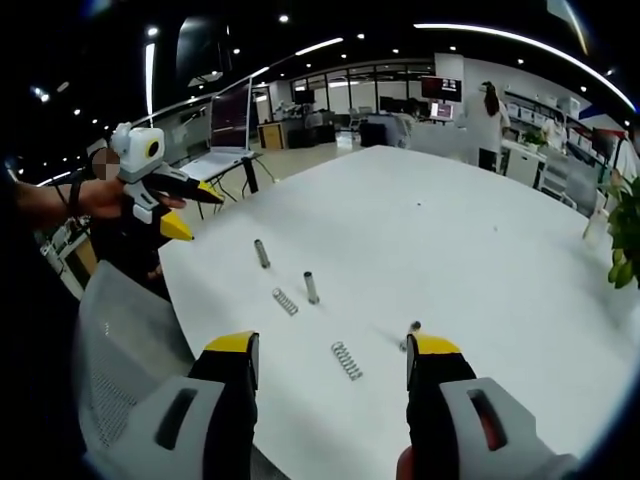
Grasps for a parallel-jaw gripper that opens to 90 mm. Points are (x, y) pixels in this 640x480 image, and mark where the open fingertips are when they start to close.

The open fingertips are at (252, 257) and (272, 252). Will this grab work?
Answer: Yes

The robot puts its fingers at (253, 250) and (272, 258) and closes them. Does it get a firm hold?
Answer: Yes

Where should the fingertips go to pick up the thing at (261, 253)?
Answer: [[250, 261], [273, 247]]

